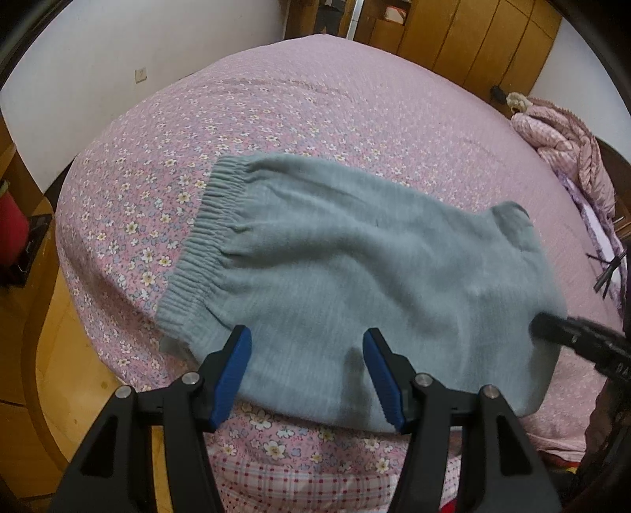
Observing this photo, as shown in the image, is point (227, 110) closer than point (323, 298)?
No

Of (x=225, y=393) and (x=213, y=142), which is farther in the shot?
(x=213, y=142)

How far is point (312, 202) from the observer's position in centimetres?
16.1

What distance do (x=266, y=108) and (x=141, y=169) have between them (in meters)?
0.19

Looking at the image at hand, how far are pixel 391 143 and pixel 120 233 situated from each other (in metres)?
0.32

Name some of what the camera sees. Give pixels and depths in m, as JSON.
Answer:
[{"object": "pink floral bedspread", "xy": [315, 103], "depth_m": 0.308}, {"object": "soft grey-blue fleece pants", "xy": [335, 268], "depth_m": 0.147}]

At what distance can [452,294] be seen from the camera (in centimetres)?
15.4

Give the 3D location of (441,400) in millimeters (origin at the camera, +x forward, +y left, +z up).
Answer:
(61, -43, -43)

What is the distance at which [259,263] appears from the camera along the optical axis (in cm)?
14.3

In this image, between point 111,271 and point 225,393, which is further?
point 111,271

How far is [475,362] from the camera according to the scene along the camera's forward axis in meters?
0.13

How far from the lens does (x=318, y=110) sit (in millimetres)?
295

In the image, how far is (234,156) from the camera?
0.17 meters

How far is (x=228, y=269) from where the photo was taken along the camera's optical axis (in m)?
0.14

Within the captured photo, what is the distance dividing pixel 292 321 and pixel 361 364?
4.7 cm

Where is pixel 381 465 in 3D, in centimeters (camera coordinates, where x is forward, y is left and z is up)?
(11.5, -4.9, -13.1)

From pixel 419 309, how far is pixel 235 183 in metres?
0.15

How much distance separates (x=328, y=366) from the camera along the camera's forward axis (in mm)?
127
